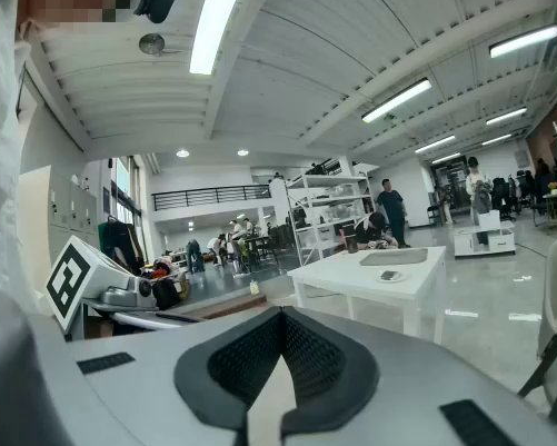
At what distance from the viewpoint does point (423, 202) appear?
4851 millimetres

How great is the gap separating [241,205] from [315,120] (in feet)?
14.86

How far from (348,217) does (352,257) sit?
2.27 meters

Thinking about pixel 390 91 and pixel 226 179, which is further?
pixel 226 179

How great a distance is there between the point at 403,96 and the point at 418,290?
269.8 cm

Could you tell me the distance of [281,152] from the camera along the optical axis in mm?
3280

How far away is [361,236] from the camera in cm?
218.0

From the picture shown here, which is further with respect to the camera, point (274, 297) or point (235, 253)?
point (235, 253)

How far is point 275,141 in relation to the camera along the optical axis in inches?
124.81

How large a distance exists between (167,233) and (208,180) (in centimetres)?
296.8

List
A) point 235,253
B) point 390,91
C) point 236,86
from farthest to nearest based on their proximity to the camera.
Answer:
point 235,253 → point 390,91 → point 236,86

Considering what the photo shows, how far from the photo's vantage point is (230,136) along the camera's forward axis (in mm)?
2710

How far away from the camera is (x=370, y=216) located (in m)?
2.10

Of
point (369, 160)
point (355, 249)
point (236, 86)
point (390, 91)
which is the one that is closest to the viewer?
point (355, 249)

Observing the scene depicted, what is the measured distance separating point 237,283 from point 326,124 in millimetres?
3379

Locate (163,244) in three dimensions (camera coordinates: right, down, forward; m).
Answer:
(-5.016, 0.922, 6.548)

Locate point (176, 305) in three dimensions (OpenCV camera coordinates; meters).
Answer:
(-1.530, 1.221, 2.144)

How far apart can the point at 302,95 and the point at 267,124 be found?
83.6cm

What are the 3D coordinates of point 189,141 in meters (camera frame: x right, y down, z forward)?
(-1.386, -1.255, 2.293)

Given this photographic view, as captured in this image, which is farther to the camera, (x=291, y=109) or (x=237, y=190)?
(x=237, y=190)

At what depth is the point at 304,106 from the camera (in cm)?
239.7

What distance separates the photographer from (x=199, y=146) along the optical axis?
245.4cm

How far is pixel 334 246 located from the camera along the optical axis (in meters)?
2.75
